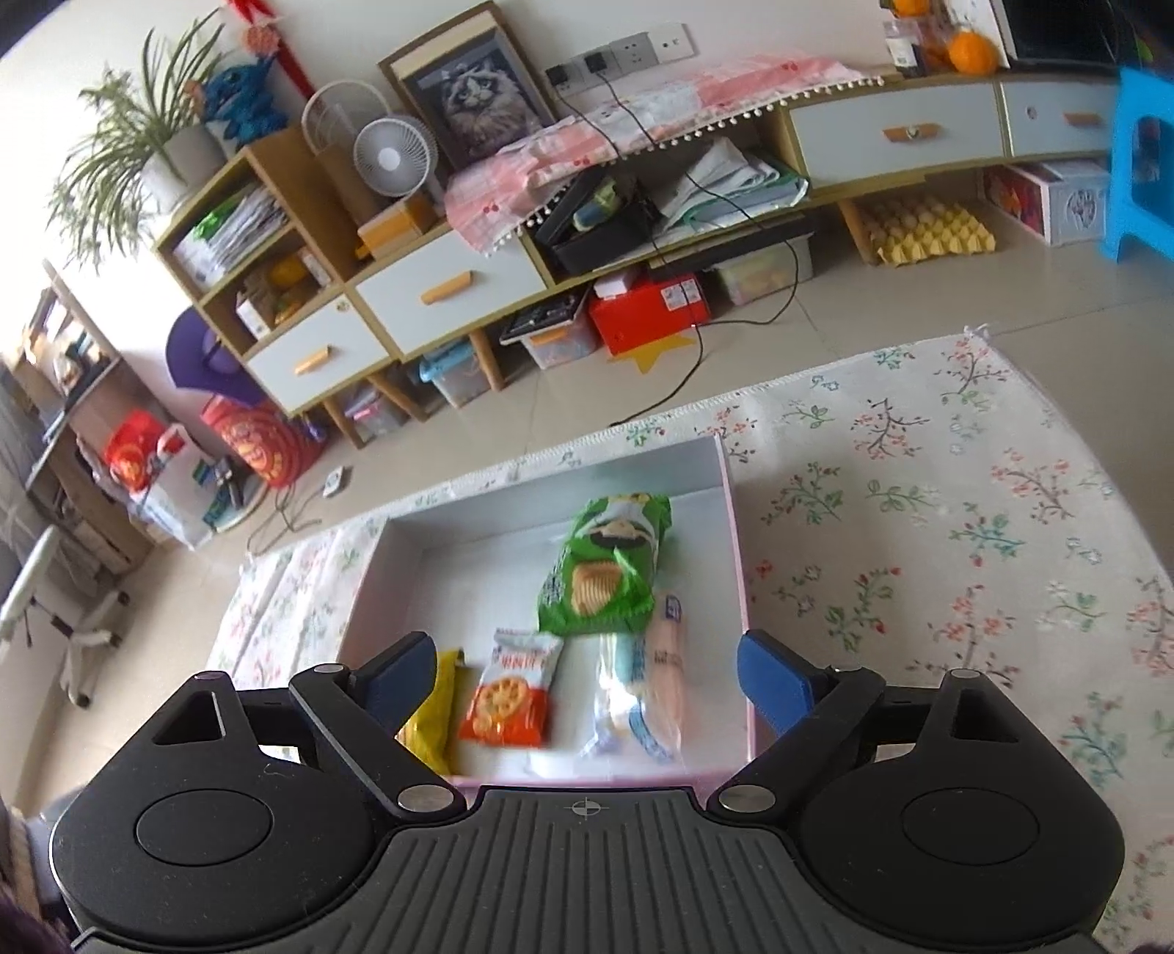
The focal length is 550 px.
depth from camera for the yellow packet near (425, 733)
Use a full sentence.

The camera is separated from the yellow packet near (425, 733) by 0.282 m.

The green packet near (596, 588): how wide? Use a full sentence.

In reality, the green packet near (596, 588) is 0.049 m wide.

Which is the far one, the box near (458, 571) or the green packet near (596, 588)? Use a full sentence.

In terms of distance to the camera, between the box near (458, 571) and the green packet near (596, 588) the larger belongs to the box.

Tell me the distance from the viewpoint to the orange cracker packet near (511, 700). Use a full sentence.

Looking through the camera, the orange cracker packet near (511, 700) is about 0.286 m away.

